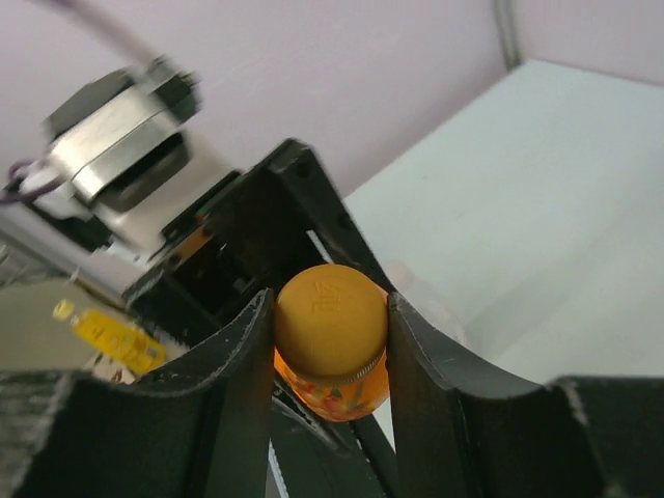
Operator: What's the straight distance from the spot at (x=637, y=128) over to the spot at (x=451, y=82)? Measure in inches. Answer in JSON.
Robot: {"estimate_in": 15.2}
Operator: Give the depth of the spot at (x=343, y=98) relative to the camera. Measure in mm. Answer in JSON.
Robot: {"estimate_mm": 823}
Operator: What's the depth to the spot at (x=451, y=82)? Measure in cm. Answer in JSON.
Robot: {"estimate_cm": 90.2}
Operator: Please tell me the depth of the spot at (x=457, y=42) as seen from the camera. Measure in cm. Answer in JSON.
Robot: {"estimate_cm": 85.4}
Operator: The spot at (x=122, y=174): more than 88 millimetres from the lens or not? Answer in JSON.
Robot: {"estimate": true}
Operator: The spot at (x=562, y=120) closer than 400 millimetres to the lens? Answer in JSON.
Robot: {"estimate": false}
